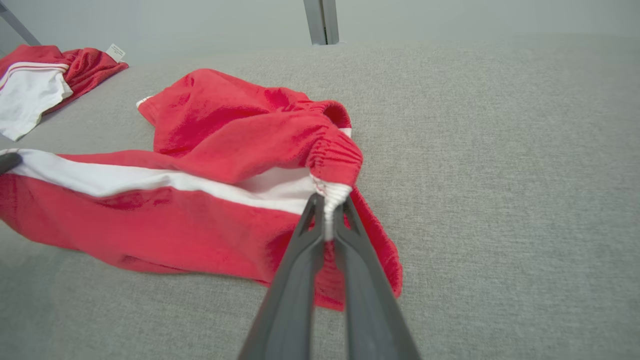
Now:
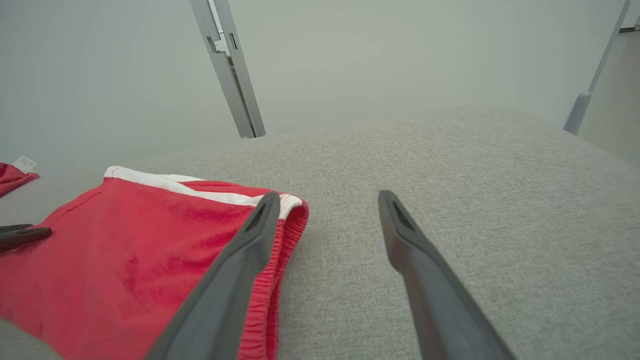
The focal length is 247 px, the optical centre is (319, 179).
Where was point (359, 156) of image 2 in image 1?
[466, 80]
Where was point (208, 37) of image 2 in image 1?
out of view
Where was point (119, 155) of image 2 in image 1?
[191, 52]
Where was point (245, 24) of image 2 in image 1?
out of view
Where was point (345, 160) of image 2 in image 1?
[449, 83]
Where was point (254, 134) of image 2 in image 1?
[326, 40]
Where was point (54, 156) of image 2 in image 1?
[133, 47]
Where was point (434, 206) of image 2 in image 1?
[552, 150]
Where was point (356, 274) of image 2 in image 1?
[457, 203]
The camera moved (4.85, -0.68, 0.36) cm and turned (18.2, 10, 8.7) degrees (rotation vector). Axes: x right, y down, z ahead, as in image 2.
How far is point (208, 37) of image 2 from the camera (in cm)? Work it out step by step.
Match in image 1: out of view, so can't triangulate
Depth ~ 57.0 cm
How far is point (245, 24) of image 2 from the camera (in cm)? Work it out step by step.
Match in image 1: out of view, so can't triangulate
Depth ~ 55.9 cm
